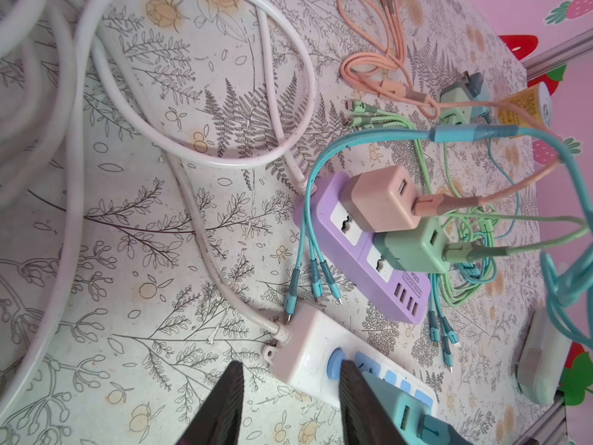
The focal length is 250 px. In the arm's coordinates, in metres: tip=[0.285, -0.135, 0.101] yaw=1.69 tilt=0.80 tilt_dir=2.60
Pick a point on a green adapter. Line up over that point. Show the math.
Green adapter: pixel (413, 249)
Where the gripper would land: (215, 327)
Gap right in the picture ≈ 0.128 m
Gap up in the picture ≈ 0.049 m
Picture right, in the arm's axes = (cos(yaw), sin(yaw)) = (cos(1.69), sin(1.69)) = (-0.119, 0.993)
Picture up, in the arm's axes = (-sin(yaw), cos(yaw)) = (-0.993, -0.119)
Move = gap right · picture right + gap up · picture up = 0.128 · (-0.119, 0.993) + 0.049 · (-0.993, -0.119) = (-0.064, 0.121) m
New position = tip + move = (0.285, -0.135) + (-0.064, 0.121) = (0.221, -0.014) m
Length of the move = √((-0.064)² + 0.121²) = 0.137 m
Already lined up (within 0.02 m)? 0.137 ≥ 0.02, so no
